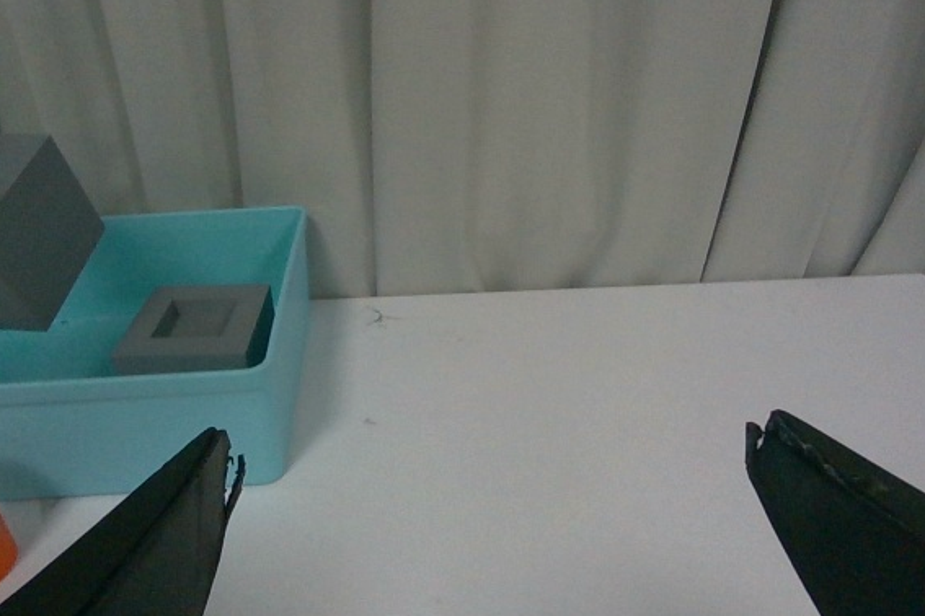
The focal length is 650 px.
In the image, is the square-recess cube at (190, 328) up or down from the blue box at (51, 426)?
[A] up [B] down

A

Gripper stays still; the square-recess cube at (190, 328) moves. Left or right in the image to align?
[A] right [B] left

A

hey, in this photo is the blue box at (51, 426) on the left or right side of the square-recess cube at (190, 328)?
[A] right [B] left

B

